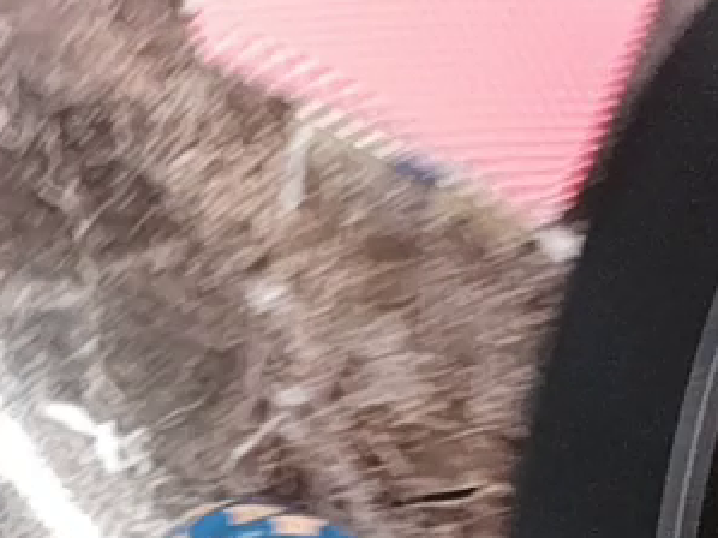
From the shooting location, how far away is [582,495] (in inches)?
7.82

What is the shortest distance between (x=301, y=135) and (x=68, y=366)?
8.2 centimetres

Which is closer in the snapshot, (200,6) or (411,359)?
(200,6)

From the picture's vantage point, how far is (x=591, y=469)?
0.199 metres

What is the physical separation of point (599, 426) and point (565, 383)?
0.014m

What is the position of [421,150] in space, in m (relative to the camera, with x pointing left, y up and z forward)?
(-0.014, 0.026, 0.178)

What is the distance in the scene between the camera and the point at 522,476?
7.80 inches

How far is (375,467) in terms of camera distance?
197 millimetres

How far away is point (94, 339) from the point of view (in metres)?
0.195

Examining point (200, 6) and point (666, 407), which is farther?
point (666, 407)

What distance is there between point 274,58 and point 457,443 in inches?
3.96

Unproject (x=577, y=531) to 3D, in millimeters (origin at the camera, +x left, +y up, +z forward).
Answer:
(-57, -65, 197)

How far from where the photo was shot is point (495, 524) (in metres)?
0.198

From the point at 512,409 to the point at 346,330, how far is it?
46mm

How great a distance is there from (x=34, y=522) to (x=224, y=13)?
0.132 meters

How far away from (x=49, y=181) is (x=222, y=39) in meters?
0.062

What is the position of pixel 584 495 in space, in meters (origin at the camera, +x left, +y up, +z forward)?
(-0.058, -0.056, 0.199)

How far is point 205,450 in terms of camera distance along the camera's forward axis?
0.637ft

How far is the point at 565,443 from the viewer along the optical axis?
0.200 meters

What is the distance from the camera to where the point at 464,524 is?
7.76 inches
